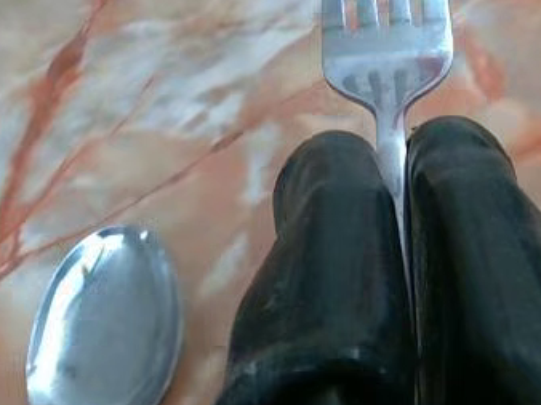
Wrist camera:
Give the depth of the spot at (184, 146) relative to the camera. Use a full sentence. In this image, the depth of the spot at (184, 146) is roughly 22.8 centimetres.
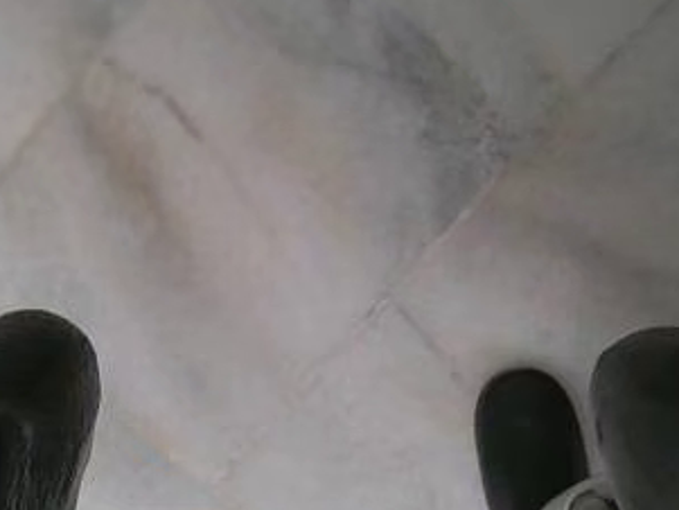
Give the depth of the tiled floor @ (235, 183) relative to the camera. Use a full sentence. In this image, the depth of the tiled floor @ (235, 183) is roughly 65.2 centimetres.
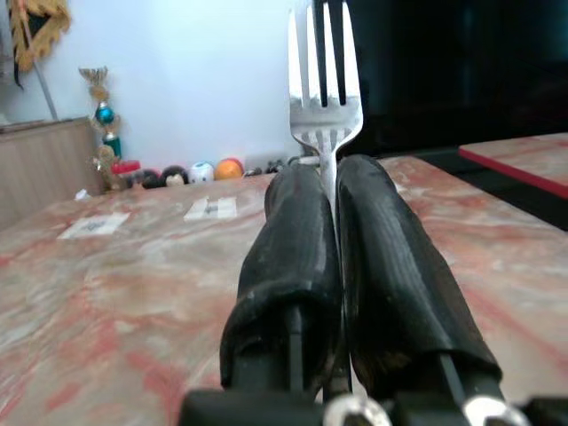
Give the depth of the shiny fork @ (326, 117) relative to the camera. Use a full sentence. In this image, the depth of the shiny fork @ (326, 117) is roughly 11.1 centimetres.
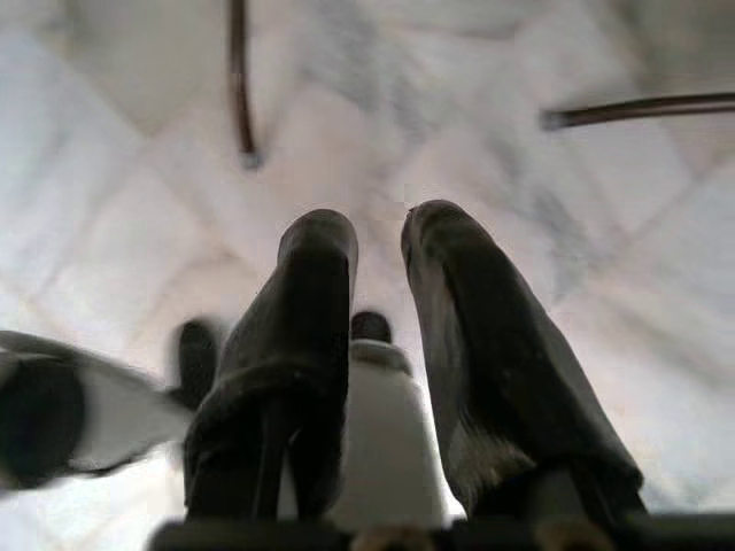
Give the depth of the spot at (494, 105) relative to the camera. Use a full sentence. In this image, the depth of the spot at (494, 105) is roughly 61.8 centimetres.
